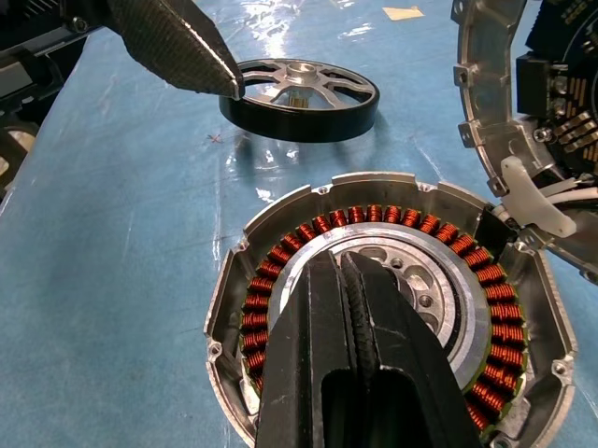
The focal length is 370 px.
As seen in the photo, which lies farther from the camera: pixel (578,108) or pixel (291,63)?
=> pixel (291,63)
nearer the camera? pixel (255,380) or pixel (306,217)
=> pixel (255,380)
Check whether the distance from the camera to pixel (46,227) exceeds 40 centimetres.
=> nope
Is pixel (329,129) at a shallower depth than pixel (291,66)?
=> yep
